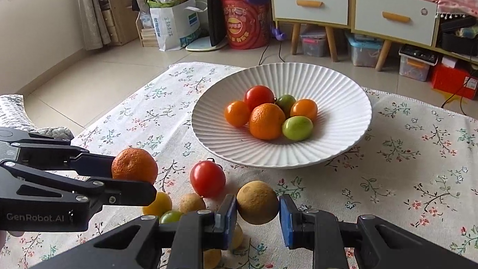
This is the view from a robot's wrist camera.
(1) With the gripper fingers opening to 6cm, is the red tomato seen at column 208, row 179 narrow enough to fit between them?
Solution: yes
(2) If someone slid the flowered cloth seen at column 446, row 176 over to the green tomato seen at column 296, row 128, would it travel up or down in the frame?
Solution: up
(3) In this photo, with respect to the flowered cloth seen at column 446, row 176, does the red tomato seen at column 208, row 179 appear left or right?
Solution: left
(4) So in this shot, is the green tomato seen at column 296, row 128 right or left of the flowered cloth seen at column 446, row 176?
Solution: left
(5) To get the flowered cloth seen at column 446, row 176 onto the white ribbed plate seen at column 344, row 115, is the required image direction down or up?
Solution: up
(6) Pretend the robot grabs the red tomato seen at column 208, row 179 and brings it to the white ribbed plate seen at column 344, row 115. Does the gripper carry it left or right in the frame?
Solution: right
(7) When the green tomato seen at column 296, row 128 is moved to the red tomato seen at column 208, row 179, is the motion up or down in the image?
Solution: down
